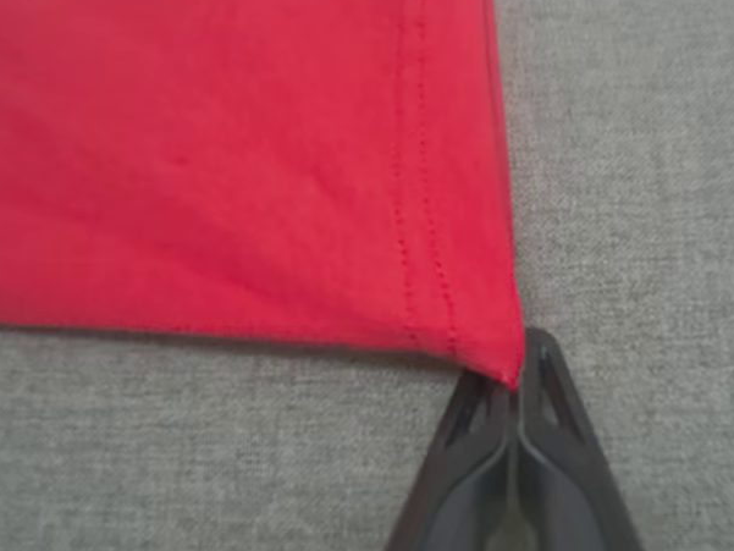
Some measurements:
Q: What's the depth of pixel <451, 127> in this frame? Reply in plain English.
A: The scene depth at pixel <451, 127> is 4.2 inches.
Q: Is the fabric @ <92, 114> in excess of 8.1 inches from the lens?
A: No
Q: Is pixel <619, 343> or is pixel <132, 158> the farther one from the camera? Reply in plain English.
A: Seen from the camera, of pixel <619, 343> and pixel <132, 158> the further one is pixel <132, 158>.
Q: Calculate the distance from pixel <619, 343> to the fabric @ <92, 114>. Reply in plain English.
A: The distance separating pixel <619, 343> and the fabric @ <92, 114> is roughly 4.2 inches.
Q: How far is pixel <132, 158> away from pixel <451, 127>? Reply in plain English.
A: Measured in 3D, the distance from pixel <132, 158> to pixel <451, 127> is 2.3 inches.
